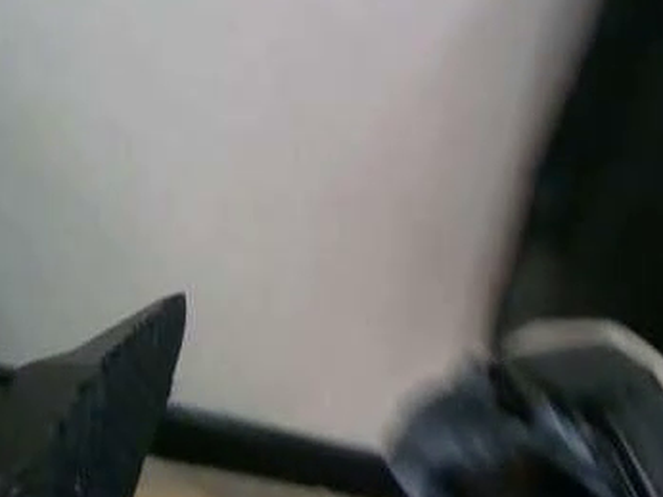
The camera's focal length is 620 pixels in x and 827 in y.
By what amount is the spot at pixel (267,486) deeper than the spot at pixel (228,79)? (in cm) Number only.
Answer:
16
